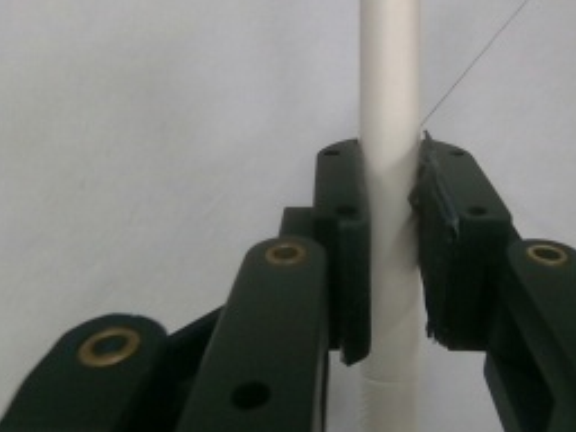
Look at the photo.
From the look of it, the point at (136, 304) is 14 centimeters from the camera.
Along the camera's viewing axis, the point at (176, 95) is 16 centimeters out.
In this image, the depth of the white stick near (390, 129) is roughly 9 centimeters.
The depth at the point at (383, 100) is 9 centimeters.
The estimated depth of the point at (181, 221) from the camera is 15 centimeters.
